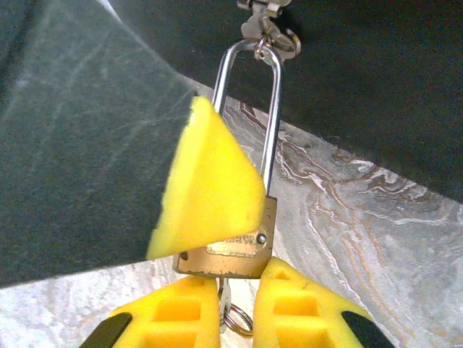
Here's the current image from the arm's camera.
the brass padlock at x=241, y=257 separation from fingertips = 1.4 centimetres.
